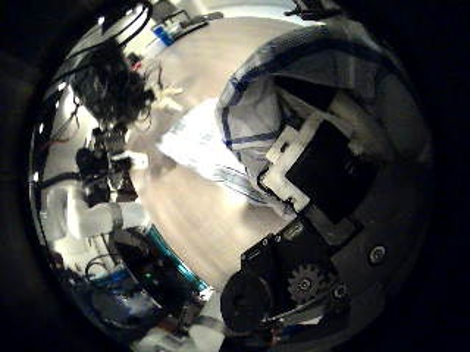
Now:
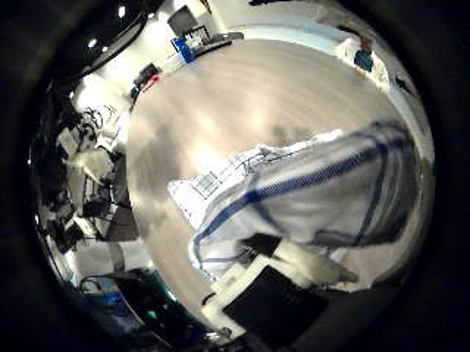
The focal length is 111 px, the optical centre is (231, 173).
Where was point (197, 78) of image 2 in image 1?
[178, 58]
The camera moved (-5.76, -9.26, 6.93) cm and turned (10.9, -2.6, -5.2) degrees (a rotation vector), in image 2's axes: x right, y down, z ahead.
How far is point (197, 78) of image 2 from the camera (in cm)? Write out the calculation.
Same point in image 1: (178, 58)
Lens distortion: too large to triangulate
Depth ≈ 38.9 cm
